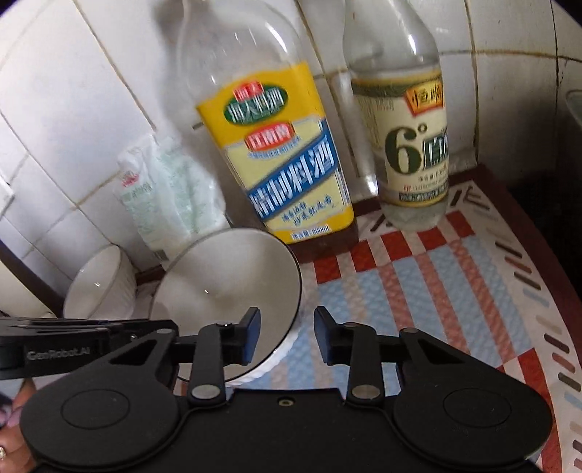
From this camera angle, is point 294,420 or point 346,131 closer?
point 294,420

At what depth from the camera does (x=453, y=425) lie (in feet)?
0.131

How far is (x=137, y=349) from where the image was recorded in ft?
0.250

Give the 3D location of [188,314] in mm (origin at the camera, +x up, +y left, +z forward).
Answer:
(-47, 75, 197)

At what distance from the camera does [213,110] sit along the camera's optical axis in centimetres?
13.9

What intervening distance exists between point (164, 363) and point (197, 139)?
7.64 inches

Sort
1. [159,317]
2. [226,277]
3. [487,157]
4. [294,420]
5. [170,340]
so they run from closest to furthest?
[294,420] < [170,340] < [159,317] < [226,277] < [487,157]

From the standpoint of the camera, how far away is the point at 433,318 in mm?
170

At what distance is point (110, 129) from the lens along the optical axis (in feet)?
0.630

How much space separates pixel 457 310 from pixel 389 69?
6.65 inches

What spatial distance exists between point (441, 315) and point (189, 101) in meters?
0.257

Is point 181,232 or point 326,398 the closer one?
point 326,398

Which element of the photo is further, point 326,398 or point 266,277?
point 266,277

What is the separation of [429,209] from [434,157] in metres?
0.049

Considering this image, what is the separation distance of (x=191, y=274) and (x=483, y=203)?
0.273m

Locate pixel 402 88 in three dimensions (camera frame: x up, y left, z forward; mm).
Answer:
(99, -70, 129)

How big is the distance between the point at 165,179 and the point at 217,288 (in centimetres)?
11.0

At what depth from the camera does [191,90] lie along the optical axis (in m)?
0.165

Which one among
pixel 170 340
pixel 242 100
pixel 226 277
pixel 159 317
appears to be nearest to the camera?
pixel 170 340

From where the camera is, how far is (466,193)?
0.730 ft

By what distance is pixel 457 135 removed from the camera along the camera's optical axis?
8.58 inches

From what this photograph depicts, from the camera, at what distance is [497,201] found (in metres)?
0.201

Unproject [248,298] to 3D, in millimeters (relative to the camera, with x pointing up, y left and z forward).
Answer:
(-33, 27, 199)
